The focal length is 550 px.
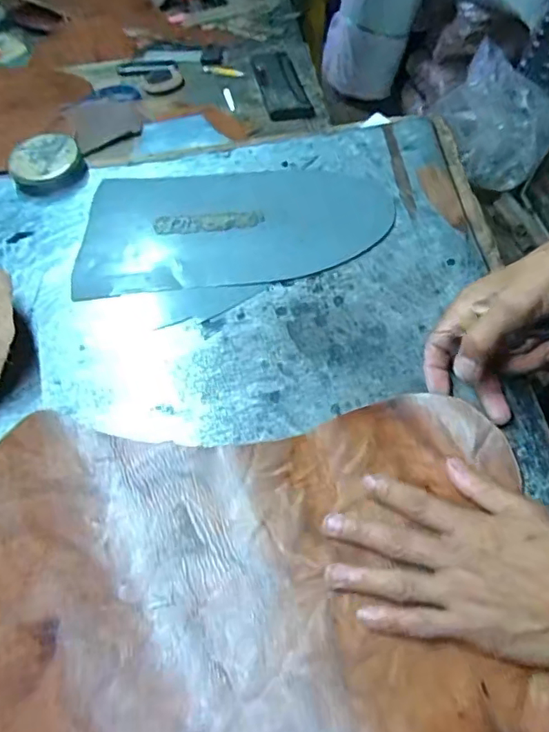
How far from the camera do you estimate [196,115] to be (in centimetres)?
69.4

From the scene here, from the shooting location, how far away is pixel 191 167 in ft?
1.982

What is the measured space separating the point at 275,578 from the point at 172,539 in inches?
2.99

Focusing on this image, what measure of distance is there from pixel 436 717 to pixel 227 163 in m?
0.527

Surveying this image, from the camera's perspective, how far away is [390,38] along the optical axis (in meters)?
2.109

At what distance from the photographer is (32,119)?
69.6 centimetres

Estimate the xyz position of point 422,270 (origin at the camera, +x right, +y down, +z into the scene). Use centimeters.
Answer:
(13.4, -8.7, 50.0)

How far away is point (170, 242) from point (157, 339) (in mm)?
114

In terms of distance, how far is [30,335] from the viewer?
49.2 centimetres

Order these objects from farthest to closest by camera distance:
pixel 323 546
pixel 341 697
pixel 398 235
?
pixel 398 235
pixel 323 546
pixel 341 697

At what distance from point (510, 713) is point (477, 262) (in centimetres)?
34.5

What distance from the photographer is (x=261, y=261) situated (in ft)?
1.702

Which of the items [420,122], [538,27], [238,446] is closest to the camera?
[238,446]

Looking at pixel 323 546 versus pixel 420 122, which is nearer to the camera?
pixel 323 546

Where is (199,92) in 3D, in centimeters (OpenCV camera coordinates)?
(-9.9, -36.3, 72.4)

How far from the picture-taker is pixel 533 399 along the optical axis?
1.370 feet

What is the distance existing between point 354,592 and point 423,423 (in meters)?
0.132

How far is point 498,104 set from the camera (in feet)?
5.419

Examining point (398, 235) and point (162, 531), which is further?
point (398, 235)

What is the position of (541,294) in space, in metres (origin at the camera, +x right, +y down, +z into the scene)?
(0.177, -0.048, 0.366)

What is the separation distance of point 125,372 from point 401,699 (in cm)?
30.8

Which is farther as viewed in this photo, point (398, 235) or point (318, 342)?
point (398, 235)

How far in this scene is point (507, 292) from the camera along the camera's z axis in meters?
0.375
